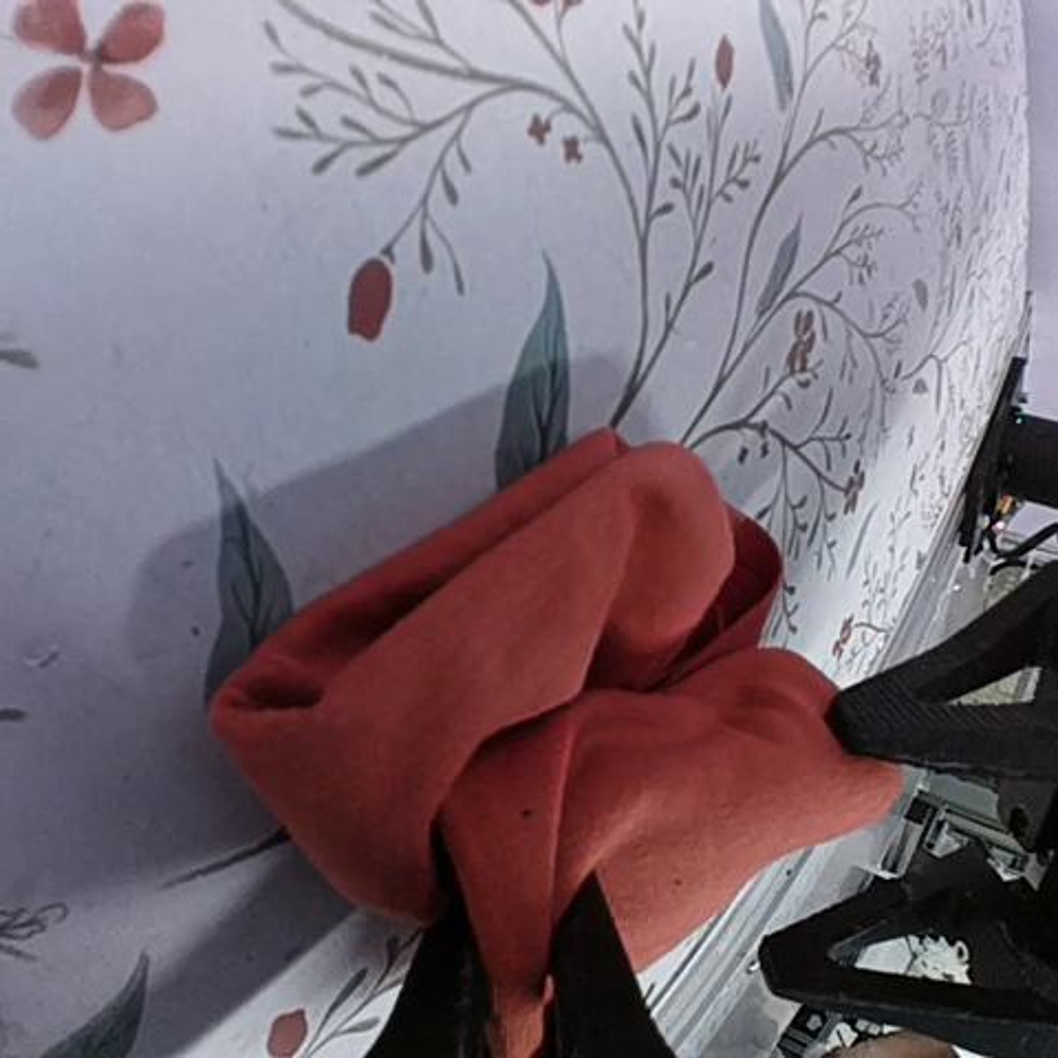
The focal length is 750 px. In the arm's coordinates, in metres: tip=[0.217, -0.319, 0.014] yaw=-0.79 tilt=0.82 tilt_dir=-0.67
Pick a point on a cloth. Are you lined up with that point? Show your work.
Cloth: at (547, 684)
Going straight down, the gripper lands at: (443, 844)
Error right in the image ~ 0.005 m
Error up in the image ~ 0.035 m
Image right, in the arm's axes = (cos(yaw), sin(yaw)) = (cos(-0.79), sin(-0.79)) = (0.704, -0.710)
Image up, in the arm's axes = (-sin(yaw), cos(yaw)) = (0.710, 0.704)
Move = error right * image right + error up * image up = 0.005 * (0.704, -0.710) + 0.035 * (0.710, 0.704) = (0.028, 0.021) m
New position = tip + move = (0.217, -0.319) + (0.028, 0.021) = (0.245, -0.298) m
Distance to move = sqrt(0.028**2 + 0.021**2) = 0.035 m
Lined up (within 0.02 m)? 0.035 >= 0.02, so no
